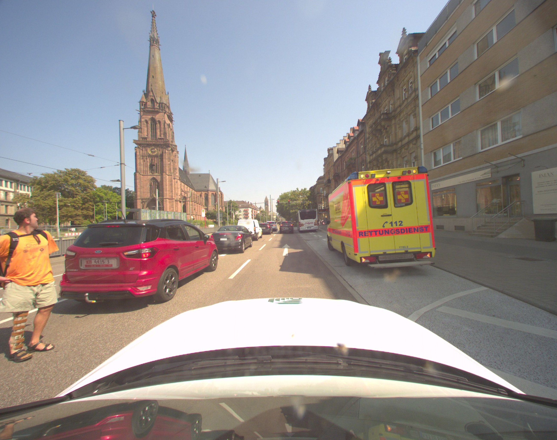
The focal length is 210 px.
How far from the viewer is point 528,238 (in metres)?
10.5

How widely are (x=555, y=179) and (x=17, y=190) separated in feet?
405

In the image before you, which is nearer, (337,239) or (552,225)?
(337,239)

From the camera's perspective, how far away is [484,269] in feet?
17.2

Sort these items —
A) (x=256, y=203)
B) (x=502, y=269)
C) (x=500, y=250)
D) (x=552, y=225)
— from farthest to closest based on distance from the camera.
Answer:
(x=256, y=203), (x=552, y=225), (x=500, y=250), (x=502, y=269)

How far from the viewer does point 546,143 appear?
34.3 feet

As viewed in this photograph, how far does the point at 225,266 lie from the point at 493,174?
55.9 feet

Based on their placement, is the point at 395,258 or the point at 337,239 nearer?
the point at 395,258

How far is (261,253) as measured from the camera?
10122 millimetres

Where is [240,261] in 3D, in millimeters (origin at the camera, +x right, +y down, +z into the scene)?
(-1630, 1658, 8128)

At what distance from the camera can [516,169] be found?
38.9 ft

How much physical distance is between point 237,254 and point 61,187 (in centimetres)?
8159

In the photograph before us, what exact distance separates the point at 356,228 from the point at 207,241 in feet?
13.9

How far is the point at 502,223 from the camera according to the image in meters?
12.0

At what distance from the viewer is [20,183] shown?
7509 cm

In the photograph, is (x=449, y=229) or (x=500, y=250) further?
(x=449, y=229)

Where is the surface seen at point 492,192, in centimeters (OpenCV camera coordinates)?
(1924, -240, 1911)

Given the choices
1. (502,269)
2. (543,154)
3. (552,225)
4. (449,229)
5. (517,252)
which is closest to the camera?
(502,269)

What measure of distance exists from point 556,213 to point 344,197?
12434mm

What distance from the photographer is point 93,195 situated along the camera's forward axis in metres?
60.0

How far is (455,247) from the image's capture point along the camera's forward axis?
9040 millimetres

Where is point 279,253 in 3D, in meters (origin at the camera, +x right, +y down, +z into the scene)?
(-0.12, 1.67, 10.08)

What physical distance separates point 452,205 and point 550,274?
1821cm
